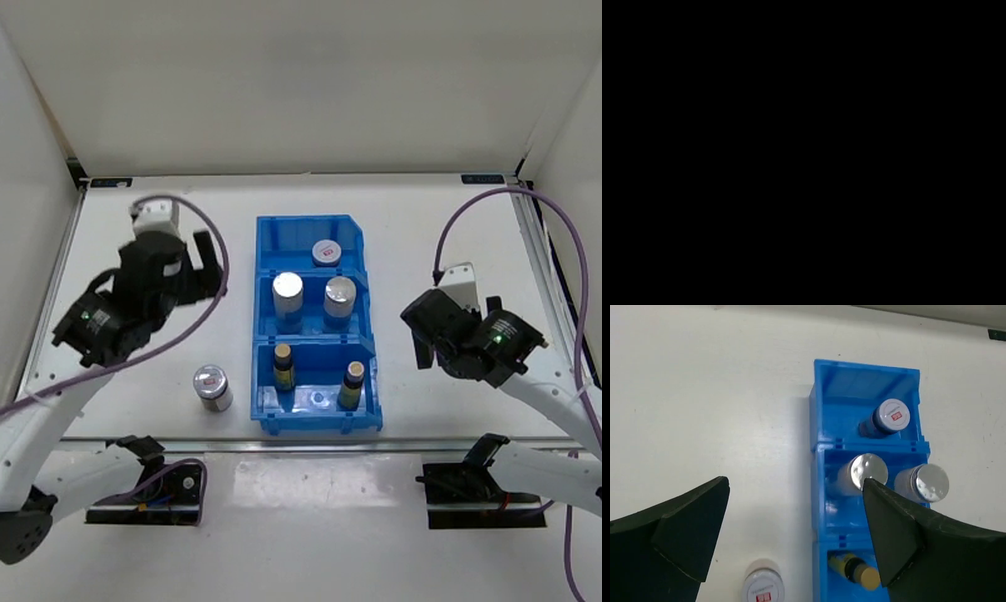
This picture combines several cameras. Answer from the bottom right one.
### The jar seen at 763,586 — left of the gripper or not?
Yes

